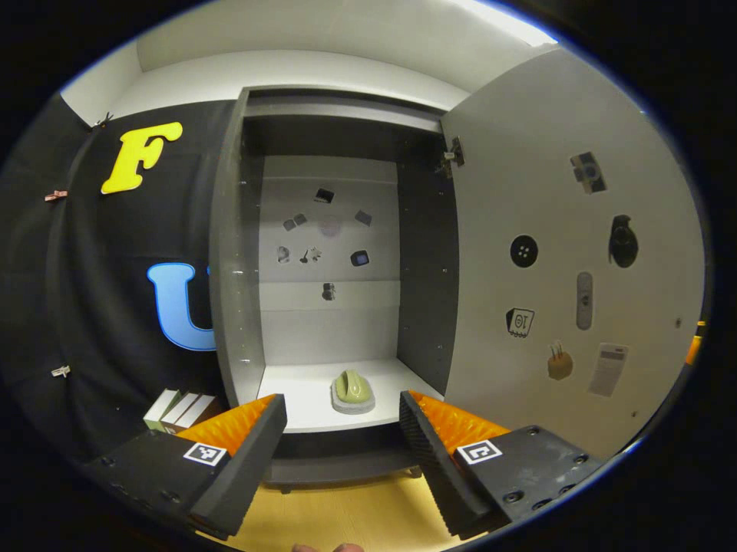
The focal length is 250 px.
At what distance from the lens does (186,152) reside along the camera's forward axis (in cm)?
52.9

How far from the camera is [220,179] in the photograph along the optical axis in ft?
0.812

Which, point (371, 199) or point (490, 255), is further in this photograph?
point (371, 199)

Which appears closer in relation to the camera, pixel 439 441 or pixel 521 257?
pixel 439 441

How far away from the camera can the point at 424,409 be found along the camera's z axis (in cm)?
12.0

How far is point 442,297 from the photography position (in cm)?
45.4

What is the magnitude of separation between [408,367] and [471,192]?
1.551ft

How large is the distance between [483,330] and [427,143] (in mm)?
443

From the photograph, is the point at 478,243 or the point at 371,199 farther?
the point at 371,199

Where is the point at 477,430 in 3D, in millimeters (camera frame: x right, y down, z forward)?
(56, 84, 88)

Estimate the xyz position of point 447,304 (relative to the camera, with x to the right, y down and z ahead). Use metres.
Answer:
(0.148, 0.059, 0.434)

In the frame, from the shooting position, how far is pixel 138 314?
1.620 ft

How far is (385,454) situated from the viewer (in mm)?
419

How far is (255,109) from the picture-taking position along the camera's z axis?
28.7cm

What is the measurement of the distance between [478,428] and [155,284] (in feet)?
2.661

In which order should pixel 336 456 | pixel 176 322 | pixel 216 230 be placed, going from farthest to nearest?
1. pixel 176 322
2. pixel 336 456
3. pixel 216 230

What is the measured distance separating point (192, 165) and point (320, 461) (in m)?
0.987

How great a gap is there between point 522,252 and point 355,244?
0.440 metres

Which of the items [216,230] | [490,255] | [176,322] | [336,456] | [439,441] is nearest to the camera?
[439,441]

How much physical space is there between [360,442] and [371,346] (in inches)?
11.69

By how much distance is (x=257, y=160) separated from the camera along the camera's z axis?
1.494 ft

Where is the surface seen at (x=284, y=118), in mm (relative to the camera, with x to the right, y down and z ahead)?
(-135, -313, 323)

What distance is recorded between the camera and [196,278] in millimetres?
586
